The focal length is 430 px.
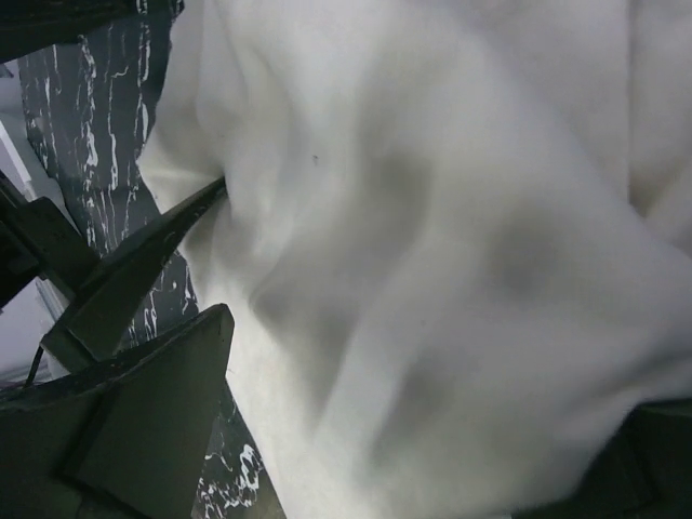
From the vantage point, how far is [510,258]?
0.333 ft

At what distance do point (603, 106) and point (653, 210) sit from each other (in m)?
0.029

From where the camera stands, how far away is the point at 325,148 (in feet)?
0.467

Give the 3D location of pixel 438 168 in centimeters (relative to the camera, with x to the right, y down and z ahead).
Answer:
(2.3, -2.5, 11.2)

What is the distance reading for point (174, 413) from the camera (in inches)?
4.09

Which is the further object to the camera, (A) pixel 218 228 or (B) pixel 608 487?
(A) pixel 218 228

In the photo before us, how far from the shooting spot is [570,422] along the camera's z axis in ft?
0.263

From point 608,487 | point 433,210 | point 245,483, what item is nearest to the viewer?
point 608,487

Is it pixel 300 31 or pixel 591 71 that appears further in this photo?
pixel 300 31

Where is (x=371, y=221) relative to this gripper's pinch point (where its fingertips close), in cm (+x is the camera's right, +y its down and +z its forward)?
(0.8, -3.3, -1.7)

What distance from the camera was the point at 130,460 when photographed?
0.084m

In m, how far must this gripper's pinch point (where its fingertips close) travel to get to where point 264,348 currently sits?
0.044

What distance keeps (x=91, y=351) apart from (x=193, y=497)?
0.210 ft

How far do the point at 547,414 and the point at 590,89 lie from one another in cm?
8.0

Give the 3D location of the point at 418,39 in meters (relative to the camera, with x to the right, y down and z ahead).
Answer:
(0.018, -0.060, 0.111)

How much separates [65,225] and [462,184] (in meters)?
0.195

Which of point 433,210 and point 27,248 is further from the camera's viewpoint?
point 27,248

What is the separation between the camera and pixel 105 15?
186 millimetres

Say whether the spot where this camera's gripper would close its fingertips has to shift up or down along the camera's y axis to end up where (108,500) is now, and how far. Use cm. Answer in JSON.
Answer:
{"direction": "down", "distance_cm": 2.4}

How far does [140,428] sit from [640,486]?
0.090m

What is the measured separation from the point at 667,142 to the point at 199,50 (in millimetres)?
185

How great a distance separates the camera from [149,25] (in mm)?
267

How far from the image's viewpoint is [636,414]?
62mm

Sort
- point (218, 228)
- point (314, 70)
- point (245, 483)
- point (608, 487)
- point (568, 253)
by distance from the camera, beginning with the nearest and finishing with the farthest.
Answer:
1. point (608, 487)
2. point (568, 253)
3. point (314, 70)
4. point (218, 228)
5. point (245, 483)

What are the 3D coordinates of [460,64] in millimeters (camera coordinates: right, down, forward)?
(28, -50, 106)

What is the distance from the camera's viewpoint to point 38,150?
53.2cm

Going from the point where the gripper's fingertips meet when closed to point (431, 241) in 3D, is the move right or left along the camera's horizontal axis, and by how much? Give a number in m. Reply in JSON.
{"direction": "right", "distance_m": 0.024}
